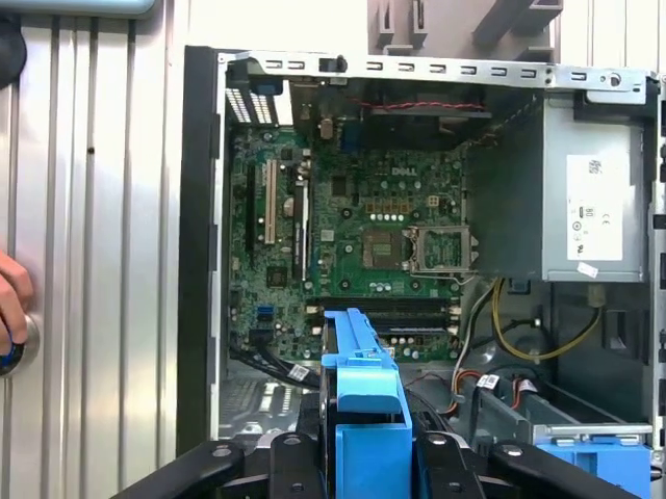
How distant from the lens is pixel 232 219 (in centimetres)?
42.9

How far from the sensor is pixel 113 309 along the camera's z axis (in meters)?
0.439

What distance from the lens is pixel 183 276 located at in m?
0.271

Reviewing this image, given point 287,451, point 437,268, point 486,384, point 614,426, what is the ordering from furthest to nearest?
point 437,268, point 486,384, point 614,426, point 287,451

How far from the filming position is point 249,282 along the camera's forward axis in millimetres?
429

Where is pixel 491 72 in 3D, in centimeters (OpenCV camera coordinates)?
(11.2, -12.9, 28.7)

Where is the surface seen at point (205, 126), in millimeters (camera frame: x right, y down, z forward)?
(-84, -86, 273)

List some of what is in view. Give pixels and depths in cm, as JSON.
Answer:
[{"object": "motherboard", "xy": [364, 239], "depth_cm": 43.5}]

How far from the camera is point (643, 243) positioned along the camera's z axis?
0.304 m

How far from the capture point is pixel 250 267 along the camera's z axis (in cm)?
42.1

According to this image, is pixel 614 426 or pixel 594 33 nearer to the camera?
pixel 614 426

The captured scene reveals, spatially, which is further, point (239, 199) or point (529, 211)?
point (239, 199)

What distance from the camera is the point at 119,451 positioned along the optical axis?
1.429 feet

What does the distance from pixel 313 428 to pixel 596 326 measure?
1.173ft

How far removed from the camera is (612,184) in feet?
1.000

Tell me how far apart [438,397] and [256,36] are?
44.0 cm

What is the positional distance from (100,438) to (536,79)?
52.6 cm

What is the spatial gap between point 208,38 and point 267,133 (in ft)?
0.434
